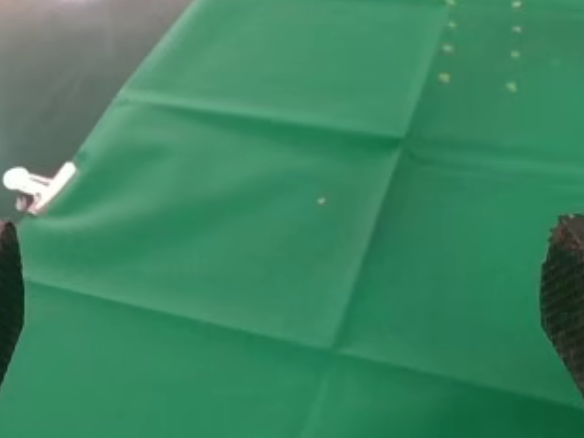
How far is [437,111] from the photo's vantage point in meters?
0.825

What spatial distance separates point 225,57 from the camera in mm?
894

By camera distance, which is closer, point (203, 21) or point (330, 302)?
point (330, 302)

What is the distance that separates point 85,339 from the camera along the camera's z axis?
63.8cm

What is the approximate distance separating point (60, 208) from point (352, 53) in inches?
14.33

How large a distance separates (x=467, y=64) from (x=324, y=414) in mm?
441

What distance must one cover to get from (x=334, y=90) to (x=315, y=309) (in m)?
0.282

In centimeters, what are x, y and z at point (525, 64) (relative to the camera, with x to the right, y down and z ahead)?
(24.1, -16.2, 87.0)

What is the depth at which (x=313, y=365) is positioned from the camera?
627 mm

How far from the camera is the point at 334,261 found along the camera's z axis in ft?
2.282

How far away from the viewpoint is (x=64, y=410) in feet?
1.953

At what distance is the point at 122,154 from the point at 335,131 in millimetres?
211

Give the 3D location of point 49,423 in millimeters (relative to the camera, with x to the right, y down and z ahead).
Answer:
(-178, 150, 587)

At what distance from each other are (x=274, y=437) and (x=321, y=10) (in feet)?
1.787

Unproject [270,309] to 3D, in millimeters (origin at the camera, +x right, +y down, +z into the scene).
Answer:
(-19, 73, 661)

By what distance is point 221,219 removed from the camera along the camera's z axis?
2.391 ft

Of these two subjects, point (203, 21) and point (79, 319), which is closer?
point (79, 319)

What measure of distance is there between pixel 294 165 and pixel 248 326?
189 millimetres

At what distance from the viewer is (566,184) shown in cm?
74.8

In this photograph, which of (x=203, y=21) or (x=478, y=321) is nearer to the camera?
(x=478, y=321)

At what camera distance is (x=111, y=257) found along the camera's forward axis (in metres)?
0.696
